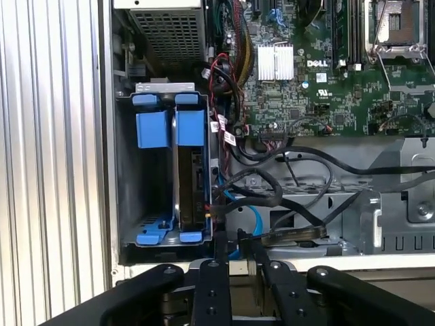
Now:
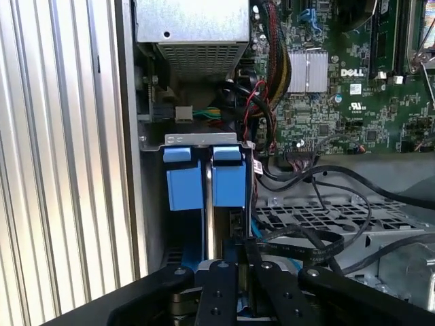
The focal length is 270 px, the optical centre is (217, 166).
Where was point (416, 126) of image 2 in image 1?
[380, 110]
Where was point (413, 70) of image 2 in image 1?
[372, 61]
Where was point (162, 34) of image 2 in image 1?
[133, 3]
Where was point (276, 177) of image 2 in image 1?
[252, 156]
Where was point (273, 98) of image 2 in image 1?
[240, 76]
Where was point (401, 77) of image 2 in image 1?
[359, 65]
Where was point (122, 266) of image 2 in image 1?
hidden
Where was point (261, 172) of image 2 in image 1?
[233, 144]
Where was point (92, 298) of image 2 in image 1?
[80, 274]
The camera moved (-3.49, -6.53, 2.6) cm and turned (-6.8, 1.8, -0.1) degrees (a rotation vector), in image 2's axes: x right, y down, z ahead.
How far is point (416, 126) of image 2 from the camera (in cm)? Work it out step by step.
Match in image 1: (380, 110)
Lens distortion: small
With the camera's turn undone = (380, 110) rotated by (6.8, -1.8, 0.1) degrees = (374, 77)
Parallax in y = 77 - 126 = -49 px
Pixels from centre = 77 - 166 = -89 px
Depth = (focal length · move down - pixels from centre · move ahead) / parallax = (270 · (-6.53) - (-89) · 2.6) / (-49) = (-1763.1 - (-231.4)) / (-49) = -1531.7 / (-49) = 31.3 cm
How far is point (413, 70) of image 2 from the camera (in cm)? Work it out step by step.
Match in image 1: (372, 61)
Lens distortion: small
With the camera's turn undone = (372, 61) rotated by (6.8, -1.8, 0.1) degrees = (369, 25)
Parallax in y = 25 - 70 = -45 px
Pixels from centre = 25 - 166 = -141 px
Depth = (focal length · move down - pixels from centre · move ahead) / parallax = (270 · (-6.53) - (-141) · 2.6) / (-45) = (-1763.1 - (-366.6)) / (-45) = -1396.5 / (-45) = 31.0 cm
